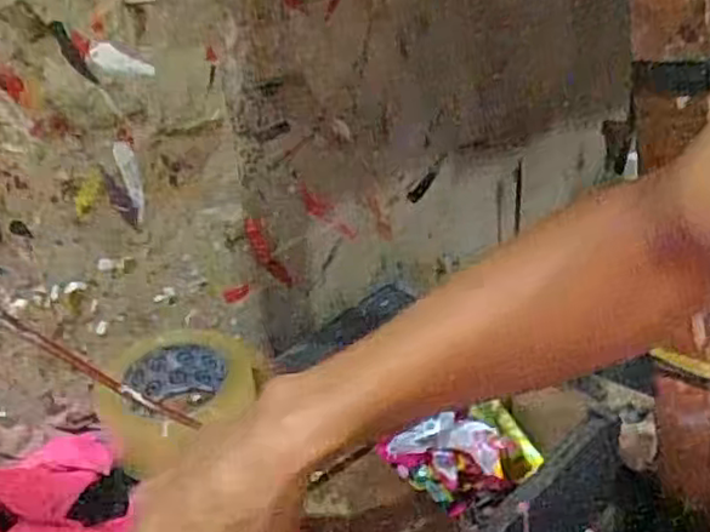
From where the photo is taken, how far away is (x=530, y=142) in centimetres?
81.5

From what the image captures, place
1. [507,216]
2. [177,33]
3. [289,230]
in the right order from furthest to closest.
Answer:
[507,216]
[289,230]
[177,33]

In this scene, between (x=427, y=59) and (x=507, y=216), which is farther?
(x=507, y=216)

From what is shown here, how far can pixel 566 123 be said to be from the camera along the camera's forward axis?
82.4 centimetres

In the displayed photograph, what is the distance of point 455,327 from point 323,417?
0.261ft

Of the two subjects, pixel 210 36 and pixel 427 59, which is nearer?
pixel 210 36

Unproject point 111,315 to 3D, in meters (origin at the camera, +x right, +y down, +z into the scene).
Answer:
(-0.179, 0.038, 0.587)

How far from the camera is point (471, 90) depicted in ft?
2.43

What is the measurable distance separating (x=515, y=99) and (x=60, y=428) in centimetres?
50.1

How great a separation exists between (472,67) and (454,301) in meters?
0.39

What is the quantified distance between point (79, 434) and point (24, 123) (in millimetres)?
224

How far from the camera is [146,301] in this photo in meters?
0.60

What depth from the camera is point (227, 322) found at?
0.66 meters

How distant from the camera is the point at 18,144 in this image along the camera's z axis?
19.47 inches

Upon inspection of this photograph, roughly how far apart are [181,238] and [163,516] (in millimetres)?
265

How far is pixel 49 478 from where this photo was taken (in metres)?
0.53

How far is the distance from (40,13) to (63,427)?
28.3 centimetres

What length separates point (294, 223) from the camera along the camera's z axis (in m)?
0.67

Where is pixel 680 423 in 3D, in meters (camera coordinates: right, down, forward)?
(0.244, 0.119, 0.583)

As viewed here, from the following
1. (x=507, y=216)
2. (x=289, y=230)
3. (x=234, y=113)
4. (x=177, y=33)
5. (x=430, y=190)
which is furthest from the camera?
(x=507, y=216)

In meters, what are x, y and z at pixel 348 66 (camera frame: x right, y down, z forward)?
(-0.004, -0.158, 0.646)

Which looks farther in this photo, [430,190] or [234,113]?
[430,190]

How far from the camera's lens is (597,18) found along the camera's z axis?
74.9cm
